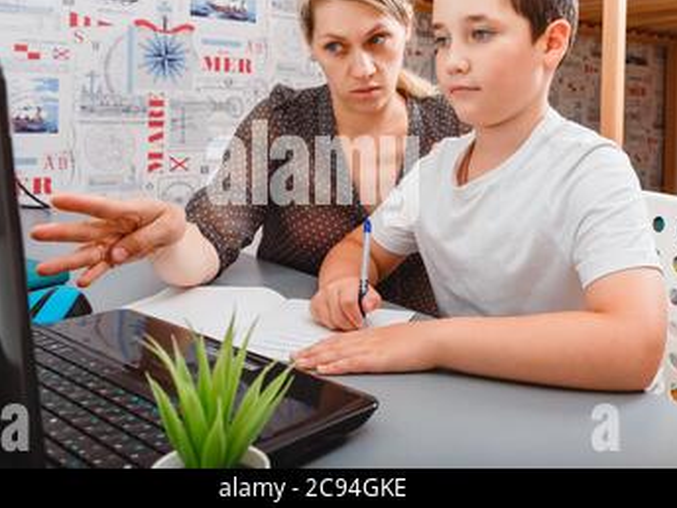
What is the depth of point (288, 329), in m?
0.773
